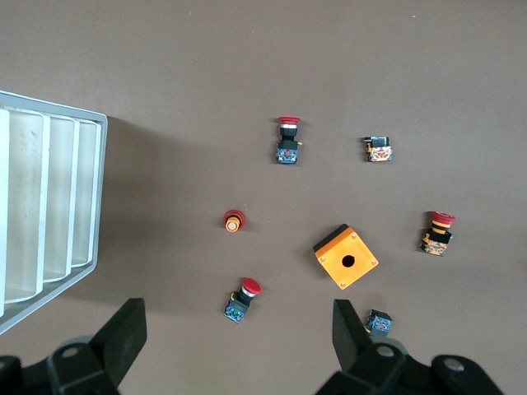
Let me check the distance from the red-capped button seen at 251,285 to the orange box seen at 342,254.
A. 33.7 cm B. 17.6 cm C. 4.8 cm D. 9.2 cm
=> B. 17.6 cm
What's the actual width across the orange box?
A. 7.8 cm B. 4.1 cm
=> A. 7.8 cm
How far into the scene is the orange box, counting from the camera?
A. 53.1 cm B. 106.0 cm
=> A. 53.1 cm
